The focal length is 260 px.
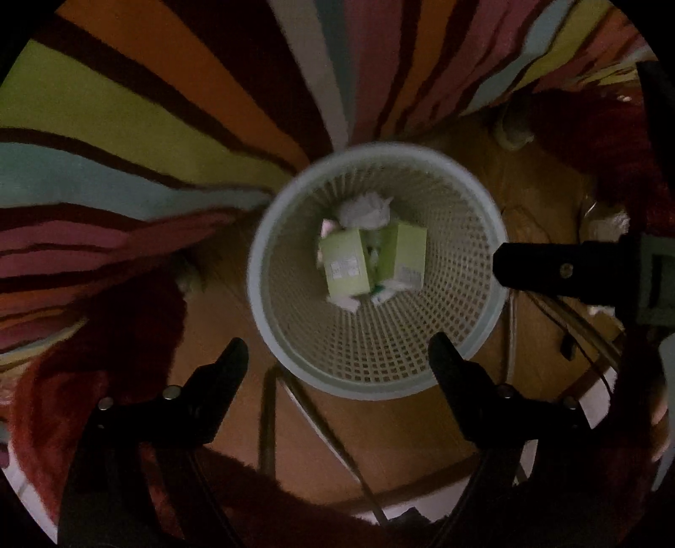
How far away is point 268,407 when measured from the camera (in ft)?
1.194

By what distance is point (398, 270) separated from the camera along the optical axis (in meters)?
0.327

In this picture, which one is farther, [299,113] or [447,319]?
[447,319]

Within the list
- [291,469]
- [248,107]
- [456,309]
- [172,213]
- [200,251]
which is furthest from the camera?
[291,469]

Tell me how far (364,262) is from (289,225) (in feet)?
0.374

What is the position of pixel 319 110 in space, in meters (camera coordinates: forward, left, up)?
(0.120, 0.009, 0.089)

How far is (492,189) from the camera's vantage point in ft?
1.389

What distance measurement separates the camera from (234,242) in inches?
17.34

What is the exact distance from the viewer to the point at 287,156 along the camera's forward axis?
0.171 m

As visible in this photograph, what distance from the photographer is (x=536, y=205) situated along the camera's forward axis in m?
0.432

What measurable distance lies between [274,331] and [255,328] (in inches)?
10.86

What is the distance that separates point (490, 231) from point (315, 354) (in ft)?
0.728

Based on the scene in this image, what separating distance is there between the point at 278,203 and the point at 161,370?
23.1 centimetres

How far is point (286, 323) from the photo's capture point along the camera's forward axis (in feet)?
0.848

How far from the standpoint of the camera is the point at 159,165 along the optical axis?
0.301 ft

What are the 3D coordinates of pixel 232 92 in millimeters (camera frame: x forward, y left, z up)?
(75, 40, 70)

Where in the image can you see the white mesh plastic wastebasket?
(270, 236)
